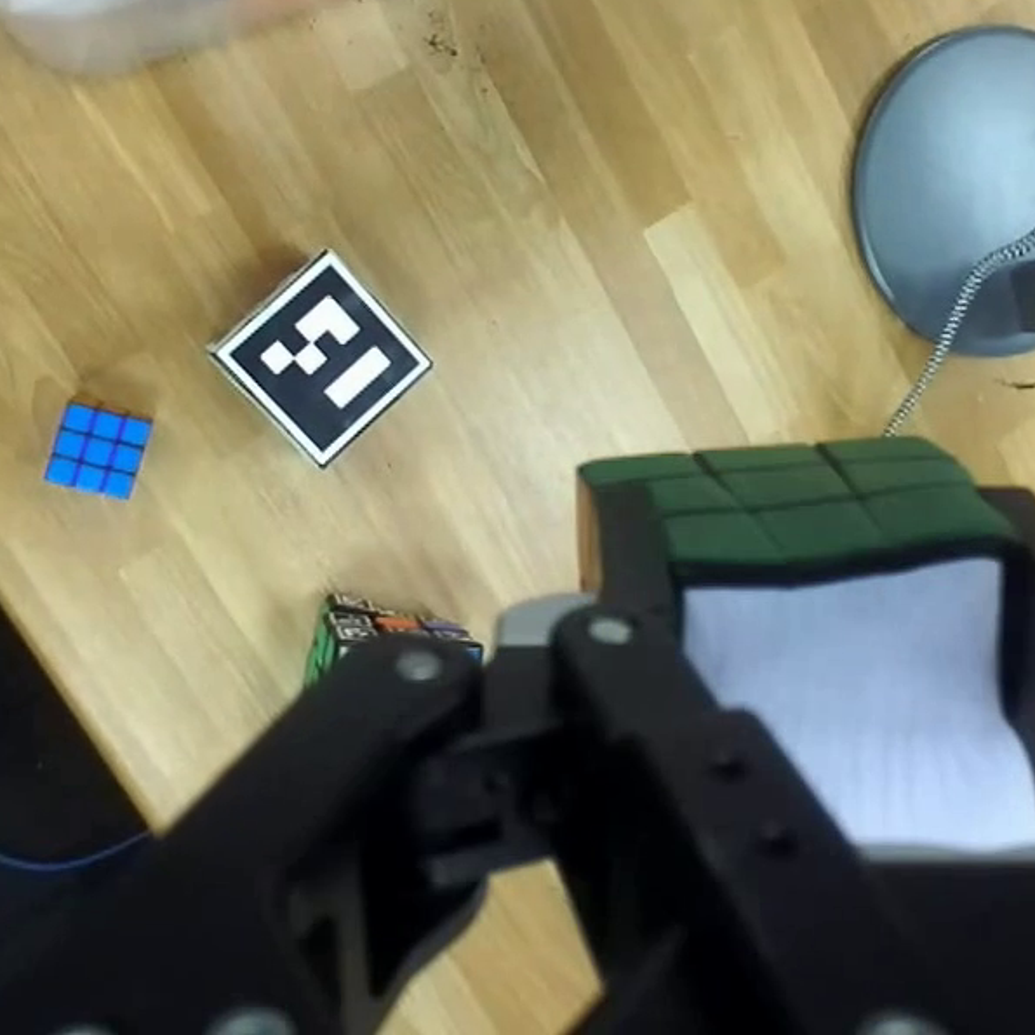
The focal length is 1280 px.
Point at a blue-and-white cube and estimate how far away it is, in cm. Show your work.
Position in the image: (100, 446)
Edge pixels: (87, 491), (109, 409)
Span in the image = √((109 − 87)² + (491 − 409)²) = 85 px
True span ≈ 3.0 cm
Depth = focal length × true span / span in the image = 1280 × 3.0 / 85 = 45.2 cm
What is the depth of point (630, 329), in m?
0.54
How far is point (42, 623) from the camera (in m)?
0.48
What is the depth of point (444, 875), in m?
0.12
